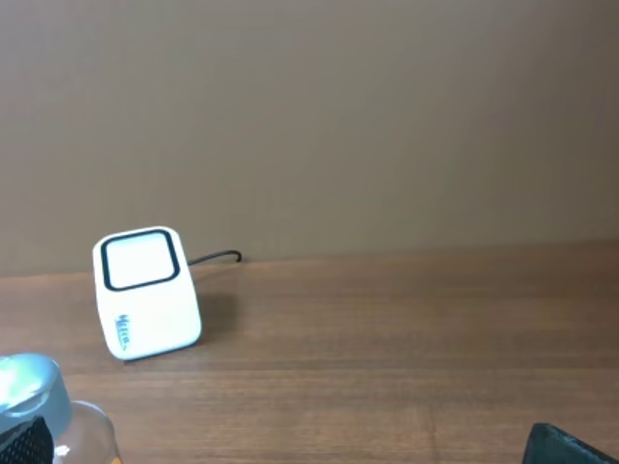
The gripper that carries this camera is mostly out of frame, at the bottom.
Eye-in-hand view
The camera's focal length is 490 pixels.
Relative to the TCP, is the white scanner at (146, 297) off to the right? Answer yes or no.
no

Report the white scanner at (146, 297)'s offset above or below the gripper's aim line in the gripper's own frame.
14.1 cm down

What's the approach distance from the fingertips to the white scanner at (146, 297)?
approximately 32.5 cm

